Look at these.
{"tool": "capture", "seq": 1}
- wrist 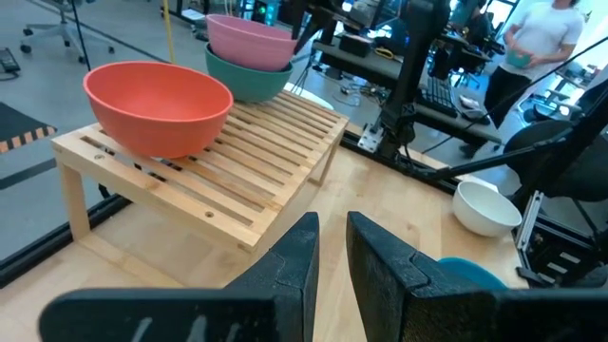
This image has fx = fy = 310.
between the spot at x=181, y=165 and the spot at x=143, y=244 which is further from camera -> The spot at x=143, y=244
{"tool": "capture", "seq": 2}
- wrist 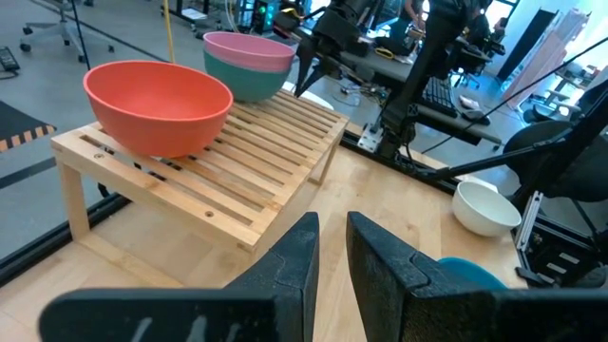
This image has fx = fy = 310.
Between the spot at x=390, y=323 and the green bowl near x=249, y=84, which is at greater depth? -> The green bowl near x=249, y=84
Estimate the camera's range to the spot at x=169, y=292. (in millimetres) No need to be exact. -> About 34 millimeters
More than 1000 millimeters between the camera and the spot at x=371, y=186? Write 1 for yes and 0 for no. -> 0
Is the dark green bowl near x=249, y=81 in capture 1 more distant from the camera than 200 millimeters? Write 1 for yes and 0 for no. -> 1
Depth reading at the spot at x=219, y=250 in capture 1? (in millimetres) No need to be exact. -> About 477 millimeters
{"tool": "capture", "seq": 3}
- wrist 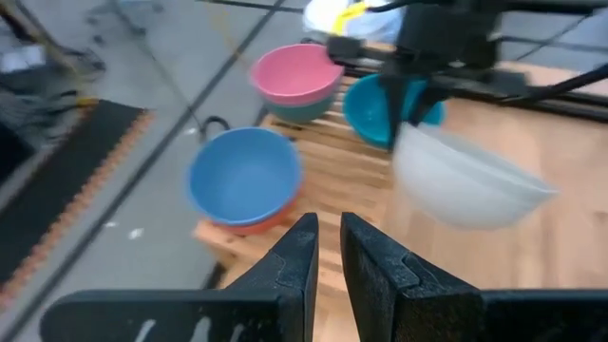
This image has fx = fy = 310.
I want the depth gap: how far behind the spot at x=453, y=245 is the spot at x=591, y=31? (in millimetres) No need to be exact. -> About 1451 millimeters
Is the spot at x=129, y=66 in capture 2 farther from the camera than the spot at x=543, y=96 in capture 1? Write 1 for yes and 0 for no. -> 0
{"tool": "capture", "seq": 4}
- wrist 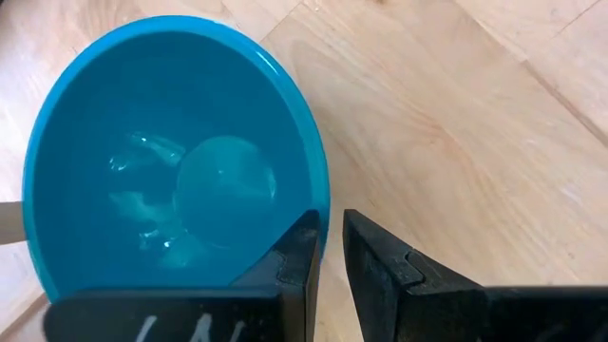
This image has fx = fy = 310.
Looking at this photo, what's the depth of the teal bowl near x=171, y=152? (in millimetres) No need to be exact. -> About 178 millimeters
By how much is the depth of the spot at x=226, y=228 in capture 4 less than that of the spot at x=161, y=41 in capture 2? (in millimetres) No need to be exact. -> 3323 millimeters
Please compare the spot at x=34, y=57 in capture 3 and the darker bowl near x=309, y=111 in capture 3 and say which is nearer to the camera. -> The darker bowl near x=309, y=111 in capture 3
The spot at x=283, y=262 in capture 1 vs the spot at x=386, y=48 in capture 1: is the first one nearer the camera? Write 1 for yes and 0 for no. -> 1
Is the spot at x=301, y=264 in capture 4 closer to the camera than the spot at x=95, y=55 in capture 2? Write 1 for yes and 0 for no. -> 1
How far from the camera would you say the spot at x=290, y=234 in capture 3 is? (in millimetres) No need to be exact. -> About 82 millimeters
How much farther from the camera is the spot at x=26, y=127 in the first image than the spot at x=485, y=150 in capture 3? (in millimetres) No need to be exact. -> 1452 millimeters
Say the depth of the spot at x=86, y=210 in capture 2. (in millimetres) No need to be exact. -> About 413 millimeters
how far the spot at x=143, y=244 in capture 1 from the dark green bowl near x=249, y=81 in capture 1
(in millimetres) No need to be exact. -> About 290 millimeters
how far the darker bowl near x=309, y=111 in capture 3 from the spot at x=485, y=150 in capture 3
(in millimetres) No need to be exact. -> About 257 millimeters
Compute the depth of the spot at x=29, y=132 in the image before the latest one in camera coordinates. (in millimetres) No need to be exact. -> About 2136 millimeters
